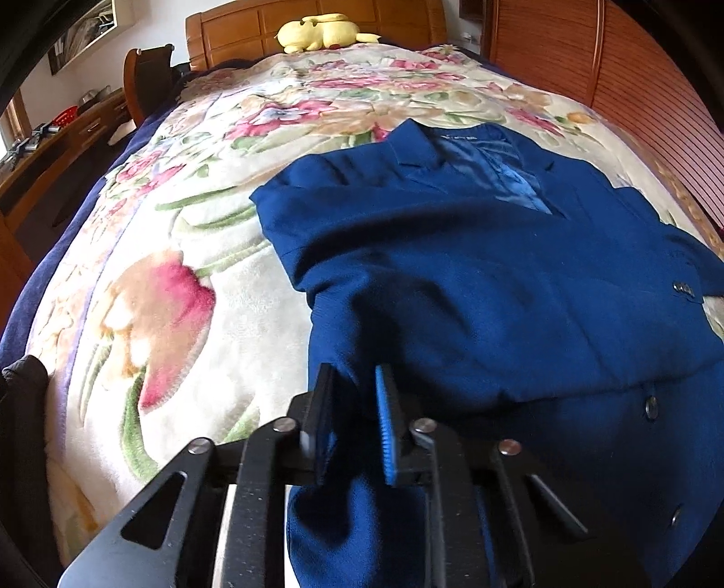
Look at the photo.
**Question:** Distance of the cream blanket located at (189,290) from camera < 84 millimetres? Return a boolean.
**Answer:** False

